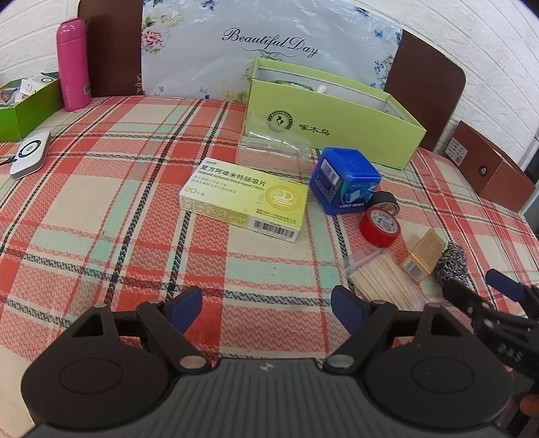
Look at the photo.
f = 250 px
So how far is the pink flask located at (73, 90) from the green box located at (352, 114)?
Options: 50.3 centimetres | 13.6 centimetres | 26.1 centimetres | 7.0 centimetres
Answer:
50.3 centimetres
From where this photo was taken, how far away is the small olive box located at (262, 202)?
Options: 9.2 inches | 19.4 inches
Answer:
9.2 inches
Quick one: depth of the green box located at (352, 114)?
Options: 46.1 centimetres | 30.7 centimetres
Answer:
30.7 centimetres
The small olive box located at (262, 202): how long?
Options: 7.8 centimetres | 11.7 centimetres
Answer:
11.7 centimetres
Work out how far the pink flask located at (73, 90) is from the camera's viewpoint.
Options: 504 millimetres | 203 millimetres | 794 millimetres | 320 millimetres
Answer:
320 millimetres
